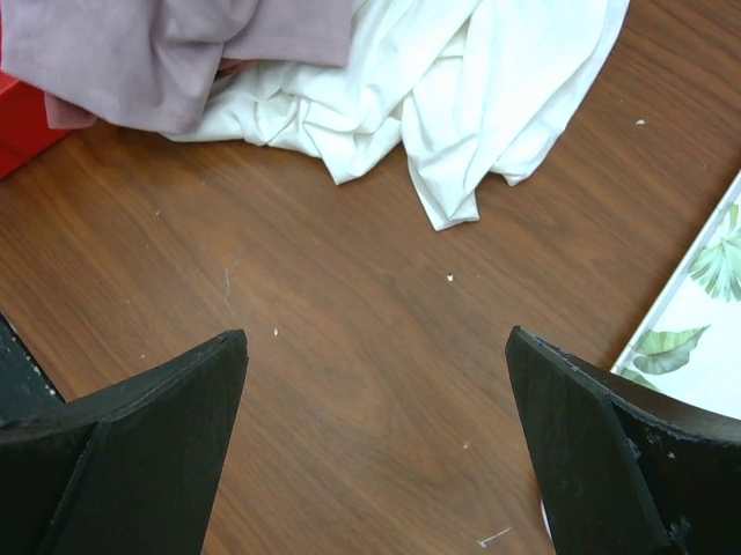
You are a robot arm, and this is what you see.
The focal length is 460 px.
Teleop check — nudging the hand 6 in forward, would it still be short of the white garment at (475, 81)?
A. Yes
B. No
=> A.
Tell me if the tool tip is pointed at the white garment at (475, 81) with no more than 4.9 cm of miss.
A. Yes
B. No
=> B.
